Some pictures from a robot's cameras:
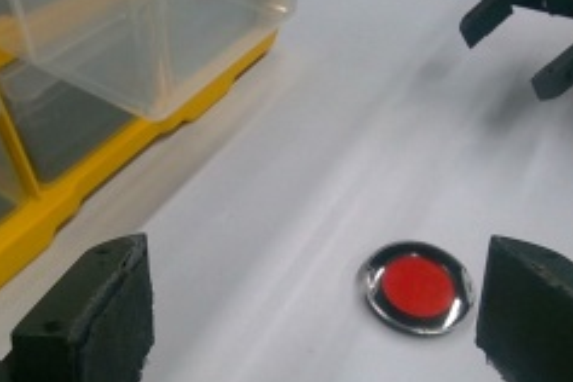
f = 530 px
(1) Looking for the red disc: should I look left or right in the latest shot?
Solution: right
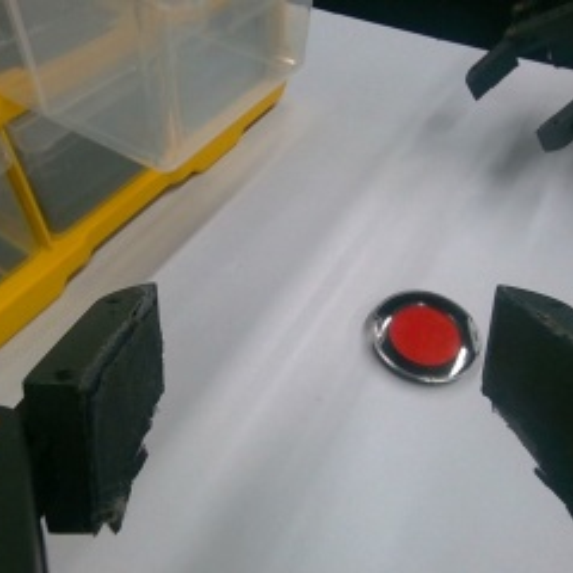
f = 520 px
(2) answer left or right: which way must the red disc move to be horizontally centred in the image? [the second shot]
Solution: left
